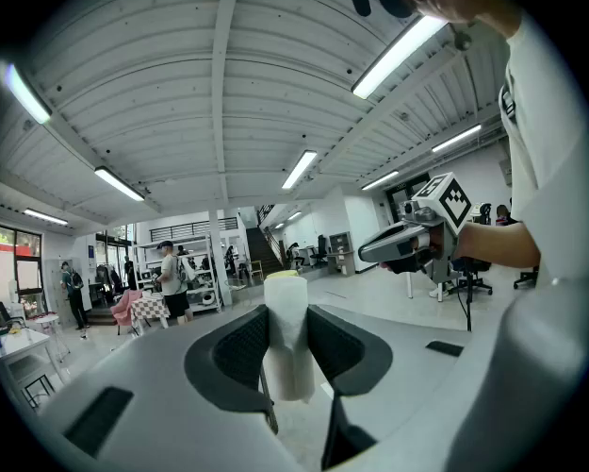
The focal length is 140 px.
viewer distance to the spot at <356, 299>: 2.36 m
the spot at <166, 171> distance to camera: 1.82 m
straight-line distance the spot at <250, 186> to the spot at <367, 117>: 2.85 m
